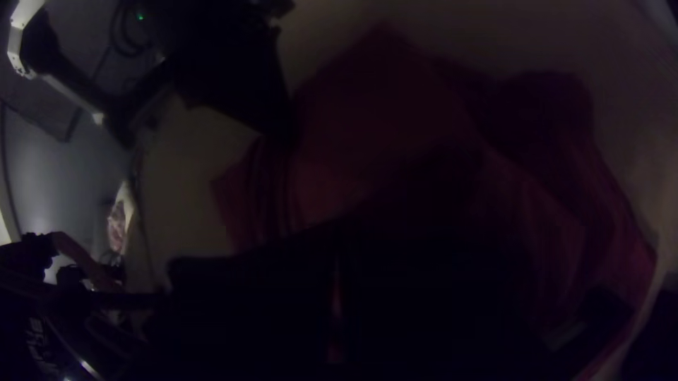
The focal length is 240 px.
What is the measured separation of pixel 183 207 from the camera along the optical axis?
26.8cm

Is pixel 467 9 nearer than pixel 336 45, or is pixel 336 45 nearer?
pixel 467 9

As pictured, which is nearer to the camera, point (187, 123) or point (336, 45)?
point (336, 45)

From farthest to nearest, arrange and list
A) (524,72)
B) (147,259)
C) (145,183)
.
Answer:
(145,183) > (147,259) > (524,72)

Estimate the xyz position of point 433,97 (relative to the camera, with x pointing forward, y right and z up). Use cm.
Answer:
(11.9, 5.0, 3.4)

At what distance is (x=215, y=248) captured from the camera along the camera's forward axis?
0.220 metres

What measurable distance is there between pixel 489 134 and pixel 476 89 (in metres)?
0.027

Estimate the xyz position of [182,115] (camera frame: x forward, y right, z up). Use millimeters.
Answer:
(337, -261, 77)

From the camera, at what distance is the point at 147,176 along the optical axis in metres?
0.375

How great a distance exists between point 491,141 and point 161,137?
49.8 centimetres

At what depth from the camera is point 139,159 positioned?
0.415 m

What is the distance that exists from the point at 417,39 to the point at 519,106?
0.101 metres

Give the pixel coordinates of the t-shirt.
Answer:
(366, 126)

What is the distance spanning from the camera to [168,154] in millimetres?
334

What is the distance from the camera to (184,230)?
258 mm

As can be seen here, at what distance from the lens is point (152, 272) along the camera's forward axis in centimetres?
29.6

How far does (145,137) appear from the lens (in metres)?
0.384

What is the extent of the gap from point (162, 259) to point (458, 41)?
1.517 feet
